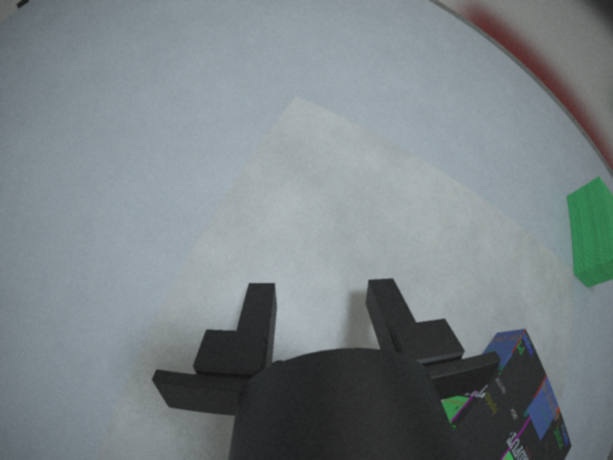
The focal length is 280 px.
**Question:** How far up or down in the gripper frame must the TCP shift to be aligned with pixel 320,243?
**Answer:** 1.2 cm up.

**Question:** How far is the block at 592,232 laterally from where the fingertips are?
[a] 34.3 cm to the right
[b] 34.3 cm to the left
**Answer:** a

**Question:** relative position of pixel 482,188 wrt fingertips in gripper coords
[a] 16.1 cm to the right, then 3.4 cm up, then 10.1 cm forward
[b] 16.1 cm to the right, then 3.4 cm down, then 10.1 cm forward
[c] 16.1 cm to the left, then 3.4 cm down, then 10.1 cm forward
[d] 16.1 cm to the left, then 3.4 cm up, then 10.1 cm forward
**Answer:** a

**Question:** In order to align with pixel 69,74, should the arm translate left or right?
[a] right
[b] left
**Answer:** b

**Question:** Along the approach direction, how far is pixel 320,243 past the fingertips?
**Answer:** 3.5 cm.

**Question:** what's the forward distance to the block at 592,232 from the fingertips along the gripper's axis
[a] 4.3 cm
[b] 6.8 cm
**Answer:** b

